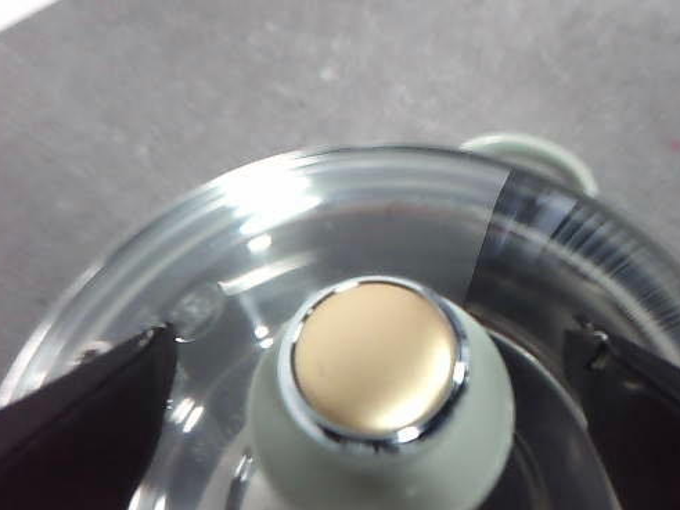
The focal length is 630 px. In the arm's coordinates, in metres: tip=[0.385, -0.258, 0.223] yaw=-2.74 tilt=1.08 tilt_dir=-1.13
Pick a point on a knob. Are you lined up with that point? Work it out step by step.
Knob: at (376, 363)
Where the gripper would land if it went straight down: (378, 377)
Error right in the picture ≈ -0.001 m
Error up in the picture ≈ 0.004 m
Picture right, in the arm's axes = (cos(yaw), sin(yaw)) = (cos(-2.74), sin(-2.74)) = (-0.920, -0.391)
Picture up, in the arm's axes = (-sin(yaw), cos(yaw)) = (0.391, -0.920)
Move = error right × picture right + error up × picture up = -0.001 × (-0.920, -0.391) + 0.004 × (0.391, -0.920) = (0.002, -0.003) m
New position = tip + move = (0.385, -0.258) + (0.002, -0.003) = (0.387, -0.261) m
Distance to move = √(0.002² + (-0.003)²) = 0.004 m
Lined up (within 0.02 m)? 0.004 < 0.02, so yes
